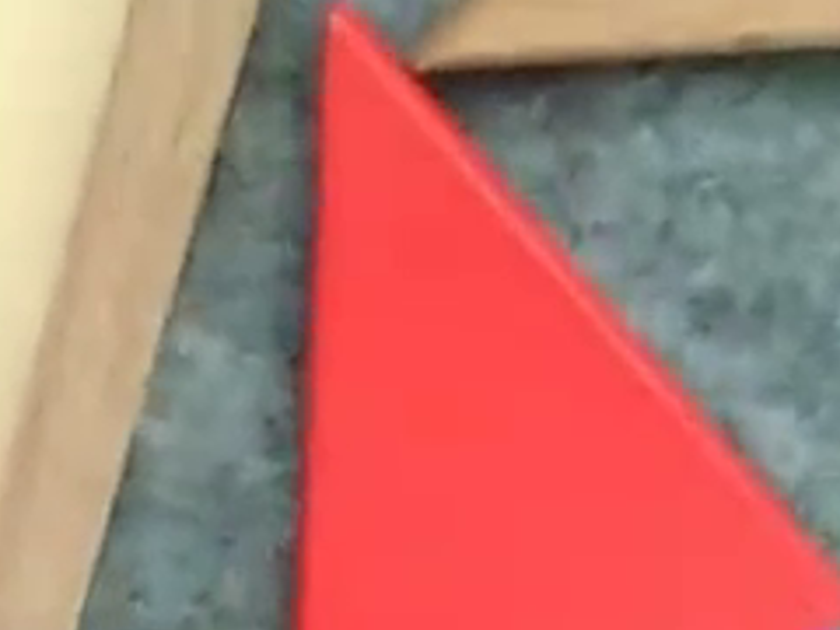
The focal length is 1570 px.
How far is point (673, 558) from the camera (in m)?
0.135
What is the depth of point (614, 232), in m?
0.135
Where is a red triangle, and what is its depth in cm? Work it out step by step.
Position in the image: (551, 572)
Edge pixels: (304, 512), (811, 539)
Apparent size = √((811 - 304)² + (539 - 512)²) = 508 px
True size ≈ 4.3 cm
Depth = focal length · true size / apparent size = 1570 · 4.3 / 508 = 13.3 cm
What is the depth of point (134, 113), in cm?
12.5
